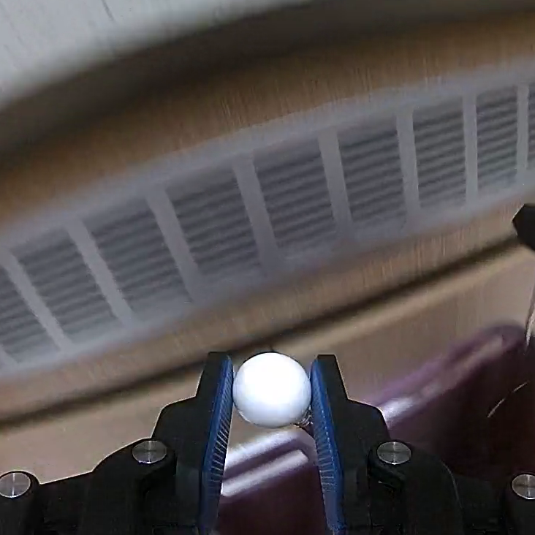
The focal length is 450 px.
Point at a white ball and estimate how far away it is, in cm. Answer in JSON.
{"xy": [272, 389], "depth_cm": 11.4}
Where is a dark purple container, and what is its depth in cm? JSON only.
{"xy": [479, 425], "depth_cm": 19.5}
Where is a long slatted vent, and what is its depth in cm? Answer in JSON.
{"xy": [237, 220], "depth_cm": 19.7}
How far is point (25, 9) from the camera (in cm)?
11.1
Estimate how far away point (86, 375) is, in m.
0.222
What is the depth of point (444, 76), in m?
0.184
